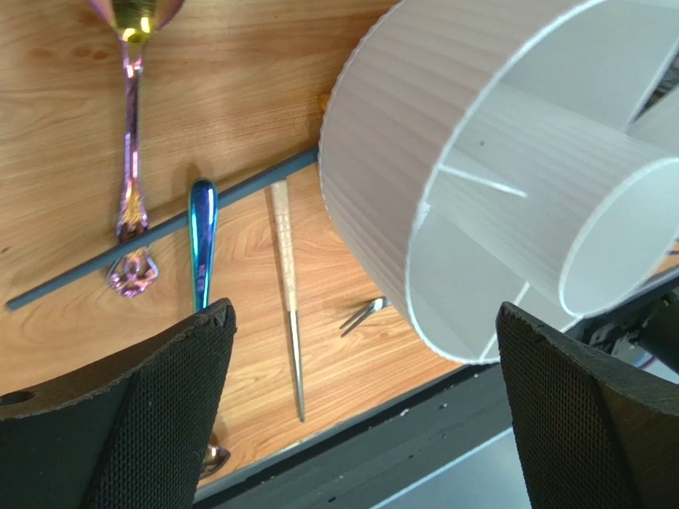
Prompt: how far do the fingers have to go forward to get to the purple ornate handle @ [131, 274]
(in millimetres) Digits only.
Response: 42

Prompt: Would the white partitioned holder @ [468, 151] remain out ahead of the end effector after it moves 30 millimetres forward? Return a boolean.
Response: true

Prompt: does the gripper need to shift right to line up with the iridescent spoon @ [138, 7]
Return a boolean.
Response: false

Prompt: Are the gripper and the white partitioned holder @ [468, 151] aligned to within 20 millimetres? Return a boolean.
Response: false

